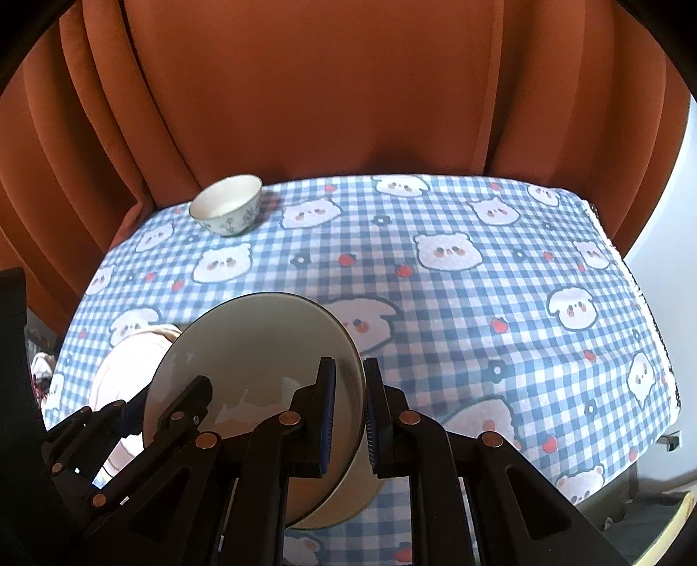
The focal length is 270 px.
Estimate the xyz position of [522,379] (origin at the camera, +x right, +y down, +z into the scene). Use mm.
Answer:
(201, 93, 249)

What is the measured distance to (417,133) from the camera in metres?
0.420

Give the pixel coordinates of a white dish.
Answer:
(348, 500)

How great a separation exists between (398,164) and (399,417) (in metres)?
0.515

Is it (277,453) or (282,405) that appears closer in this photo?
(277,453)

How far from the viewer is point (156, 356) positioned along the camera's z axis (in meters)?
0.243

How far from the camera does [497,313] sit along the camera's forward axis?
304mm

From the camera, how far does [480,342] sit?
0.928ft

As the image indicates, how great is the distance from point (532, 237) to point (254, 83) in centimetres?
55.0

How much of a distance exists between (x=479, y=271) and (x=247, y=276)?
0.330 metres

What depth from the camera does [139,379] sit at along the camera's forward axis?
241 millimetres

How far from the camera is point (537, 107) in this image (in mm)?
326

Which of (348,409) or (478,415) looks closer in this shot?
(348,409)

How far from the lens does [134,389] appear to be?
23.5 cm

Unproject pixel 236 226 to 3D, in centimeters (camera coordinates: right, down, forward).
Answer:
(-16.7, -11.0, 37.2)

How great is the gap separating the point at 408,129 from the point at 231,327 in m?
0.462

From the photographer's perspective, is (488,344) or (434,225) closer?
(488,344)

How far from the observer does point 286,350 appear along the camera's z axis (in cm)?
13.9
